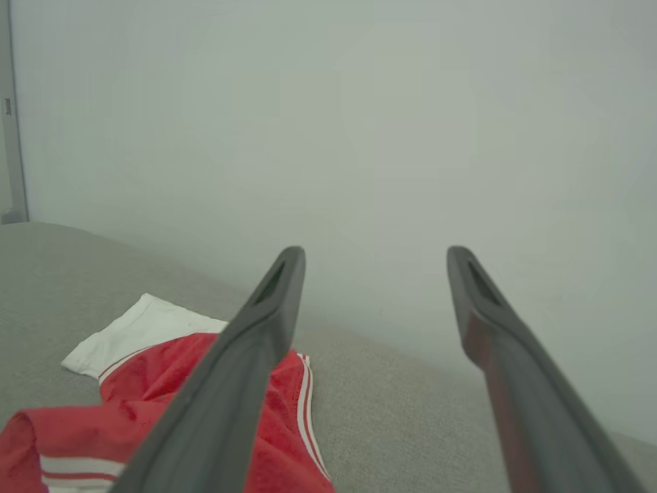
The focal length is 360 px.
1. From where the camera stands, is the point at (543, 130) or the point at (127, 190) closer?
The point at (543, 130).
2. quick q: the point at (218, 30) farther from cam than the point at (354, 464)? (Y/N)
Y.
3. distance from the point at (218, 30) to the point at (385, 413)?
676 millimeters.
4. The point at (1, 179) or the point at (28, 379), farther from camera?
The point at (1, 179).
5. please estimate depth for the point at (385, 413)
348 millimeters.
